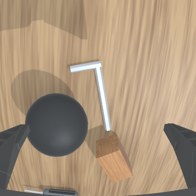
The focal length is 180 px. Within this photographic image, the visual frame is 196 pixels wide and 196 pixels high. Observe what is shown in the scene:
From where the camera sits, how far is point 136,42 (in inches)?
7.36

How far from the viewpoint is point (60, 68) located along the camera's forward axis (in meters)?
0.196

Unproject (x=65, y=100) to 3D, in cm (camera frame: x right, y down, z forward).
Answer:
(-3.1, 0.2, 17.0)

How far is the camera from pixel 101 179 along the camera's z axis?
0.269 meters

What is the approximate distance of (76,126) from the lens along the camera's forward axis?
0.536ft

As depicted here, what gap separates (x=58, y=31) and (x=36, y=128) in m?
0.101

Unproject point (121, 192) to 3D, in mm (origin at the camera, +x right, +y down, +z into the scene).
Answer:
(41, 165, 286)

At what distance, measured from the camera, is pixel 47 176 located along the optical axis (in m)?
0.264

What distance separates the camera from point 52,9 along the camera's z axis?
0.557ft

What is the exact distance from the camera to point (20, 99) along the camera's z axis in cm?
20.9

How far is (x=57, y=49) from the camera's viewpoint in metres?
0.187

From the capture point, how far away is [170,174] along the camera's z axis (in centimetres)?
27.3

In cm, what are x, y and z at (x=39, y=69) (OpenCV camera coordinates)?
(-6.5, -3.2, 19.5)
